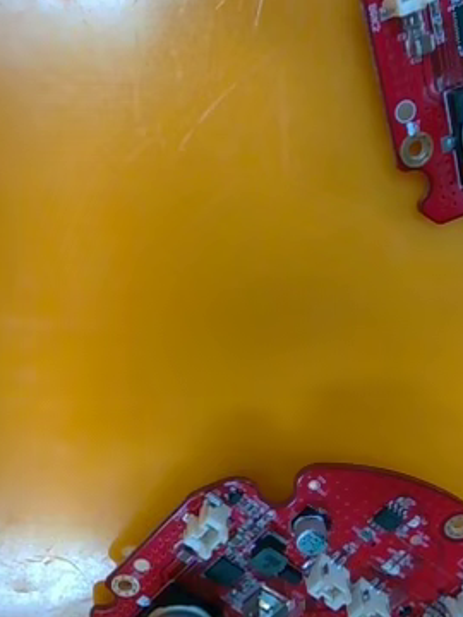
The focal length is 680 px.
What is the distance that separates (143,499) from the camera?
0.450 feet

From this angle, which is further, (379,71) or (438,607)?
(438,607)

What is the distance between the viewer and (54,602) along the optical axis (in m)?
0.14

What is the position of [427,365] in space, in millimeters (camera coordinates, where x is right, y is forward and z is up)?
(40, 138, -12)

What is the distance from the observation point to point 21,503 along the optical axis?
0.441ft

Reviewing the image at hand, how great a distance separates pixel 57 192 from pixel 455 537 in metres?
0.10

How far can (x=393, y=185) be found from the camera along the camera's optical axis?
5.03 inches

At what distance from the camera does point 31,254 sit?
12.3 cm

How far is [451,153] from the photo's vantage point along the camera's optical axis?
12.1 centimetres

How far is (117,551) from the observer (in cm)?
13.9

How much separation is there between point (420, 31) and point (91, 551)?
116mm

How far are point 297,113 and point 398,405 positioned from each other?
0.06 m

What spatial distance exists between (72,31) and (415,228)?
0.07m

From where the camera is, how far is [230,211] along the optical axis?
0.13 m

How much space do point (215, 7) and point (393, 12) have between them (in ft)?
0.10

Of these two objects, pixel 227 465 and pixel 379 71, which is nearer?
pixel 379 71

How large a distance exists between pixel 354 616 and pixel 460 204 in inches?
3.21

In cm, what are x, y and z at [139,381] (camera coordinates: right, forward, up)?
(-1.8, 13.1, -1.4)

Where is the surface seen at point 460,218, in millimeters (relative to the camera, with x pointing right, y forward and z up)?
(43, 131, 17)

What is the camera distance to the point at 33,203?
0.12 metres
